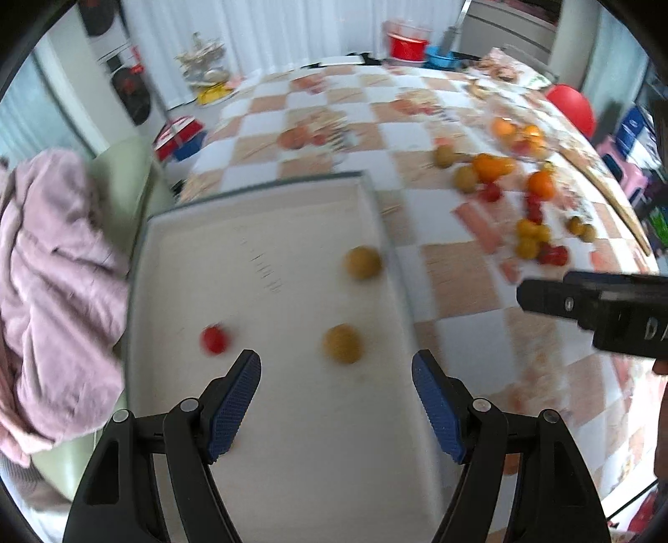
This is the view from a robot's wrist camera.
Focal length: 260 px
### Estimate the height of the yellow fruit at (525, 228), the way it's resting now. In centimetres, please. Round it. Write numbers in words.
two centimetres

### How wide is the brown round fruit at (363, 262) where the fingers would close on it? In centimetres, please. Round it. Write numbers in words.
three centimetres

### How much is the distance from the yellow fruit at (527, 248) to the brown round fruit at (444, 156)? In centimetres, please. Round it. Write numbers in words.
thirteen centimetres

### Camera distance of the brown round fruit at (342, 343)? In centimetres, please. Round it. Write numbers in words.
sixteen centimetres

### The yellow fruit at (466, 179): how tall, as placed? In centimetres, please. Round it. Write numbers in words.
two centimetres

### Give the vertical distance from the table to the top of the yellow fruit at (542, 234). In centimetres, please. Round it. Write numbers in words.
two centimetres

